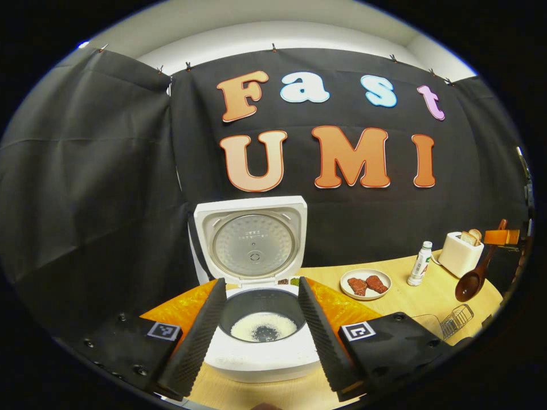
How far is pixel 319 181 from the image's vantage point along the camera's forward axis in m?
0.778

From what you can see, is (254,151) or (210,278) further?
(210,278)

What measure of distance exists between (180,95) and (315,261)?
4.358ft

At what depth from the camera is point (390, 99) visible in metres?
0.606

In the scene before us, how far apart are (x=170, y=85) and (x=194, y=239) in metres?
1.168

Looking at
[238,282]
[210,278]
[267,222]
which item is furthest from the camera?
[210,278]

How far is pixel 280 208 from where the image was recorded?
37.0cm

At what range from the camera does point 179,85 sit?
80.3 centimetres

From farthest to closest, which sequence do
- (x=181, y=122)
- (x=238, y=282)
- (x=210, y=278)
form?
1. (x=210, y=278)
2. (x=181, y=122)
3. (x=238, y=282)

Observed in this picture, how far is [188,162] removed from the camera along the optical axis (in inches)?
35.71

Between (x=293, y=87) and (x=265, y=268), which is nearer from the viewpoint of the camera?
(x=265, y=268)

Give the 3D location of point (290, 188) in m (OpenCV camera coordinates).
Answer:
(0.077, -0.083, 0.819)

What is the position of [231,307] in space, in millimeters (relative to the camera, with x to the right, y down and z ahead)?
(-103, 296, 387)

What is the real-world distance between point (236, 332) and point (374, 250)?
2.408ft

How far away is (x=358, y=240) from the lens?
78.2 centimetres

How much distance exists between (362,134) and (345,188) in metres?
0.293

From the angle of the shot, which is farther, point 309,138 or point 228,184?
point 228,184

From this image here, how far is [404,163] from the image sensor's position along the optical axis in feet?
2.171

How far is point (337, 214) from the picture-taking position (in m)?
0.786

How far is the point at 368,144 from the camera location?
2.243ft

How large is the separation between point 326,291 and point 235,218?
0.929 ft

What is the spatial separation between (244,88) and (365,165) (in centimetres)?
74.1

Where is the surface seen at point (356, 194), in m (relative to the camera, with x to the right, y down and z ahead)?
(0.369, -0.053, 0.751)
